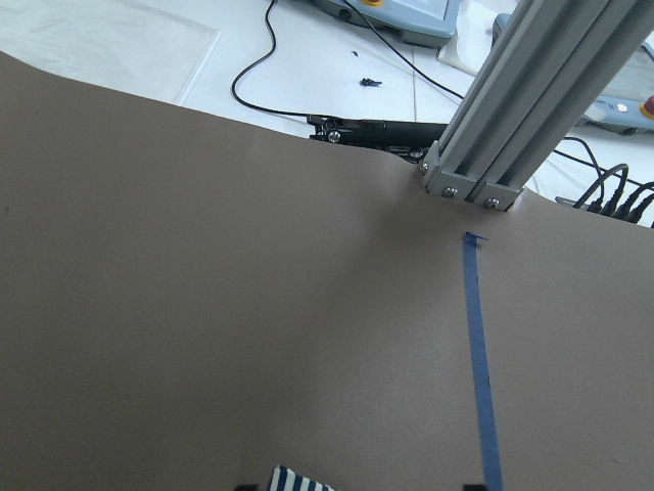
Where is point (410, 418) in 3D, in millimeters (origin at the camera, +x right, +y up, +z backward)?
(43, -89, -247)

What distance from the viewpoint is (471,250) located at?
0.326 meters

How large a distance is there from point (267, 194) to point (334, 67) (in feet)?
1.170

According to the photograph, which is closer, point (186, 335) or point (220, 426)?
point (220, 426)

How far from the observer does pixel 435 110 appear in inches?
23.82

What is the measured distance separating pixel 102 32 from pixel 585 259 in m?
0.535

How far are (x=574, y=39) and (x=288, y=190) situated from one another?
18.5 cm

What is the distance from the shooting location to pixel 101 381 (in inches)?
8.73

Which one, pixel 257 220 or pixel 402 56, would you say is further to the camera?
pixel 402 56

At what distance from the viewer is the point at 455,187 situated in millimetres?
338

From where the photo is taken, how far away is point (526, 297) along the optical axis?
314 millimetres

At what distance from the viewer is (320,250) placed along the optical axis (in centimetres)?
29.6

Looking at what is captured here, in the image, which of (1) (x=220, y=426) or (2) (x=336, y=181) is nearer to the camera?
(1) (x=220, y=426)

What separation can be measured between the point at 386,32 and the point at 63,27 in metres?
0.412

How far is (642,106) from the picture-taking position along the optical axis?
0.663 metres

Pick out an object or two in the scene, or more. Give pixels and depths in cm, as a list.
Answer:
- aluminium post [531, 102]: 27.7 cm

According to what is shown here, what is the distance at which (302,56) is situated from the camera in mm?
602

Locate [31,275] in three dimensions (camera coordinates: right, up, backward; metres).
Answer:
(-0.152, -0.014, -0.243)
